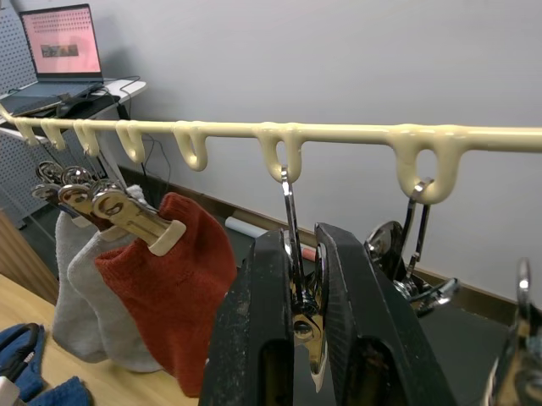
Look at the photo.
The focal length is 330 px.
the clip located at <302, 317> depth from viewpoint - 9.1 centimeters
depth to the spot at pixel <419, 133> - 8.5 centimeters
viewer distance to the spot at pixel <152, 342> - 24.3 centimeters
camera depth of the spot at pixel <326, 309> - 8.4 centimeters
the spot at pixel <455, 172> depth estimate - 8.7 centimeters
